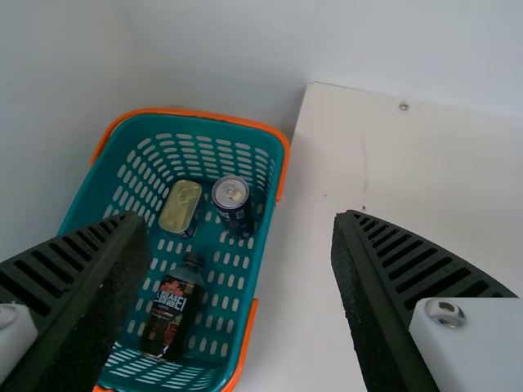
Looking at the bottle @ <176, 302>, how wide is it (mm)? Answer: 68 mm
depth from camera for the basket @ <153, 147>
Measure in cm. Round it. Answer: 55 cm
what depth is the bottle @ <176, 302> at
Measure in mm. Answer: 486 mm
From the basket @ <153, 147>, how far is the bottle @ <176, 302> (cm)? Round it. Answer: 26 cm
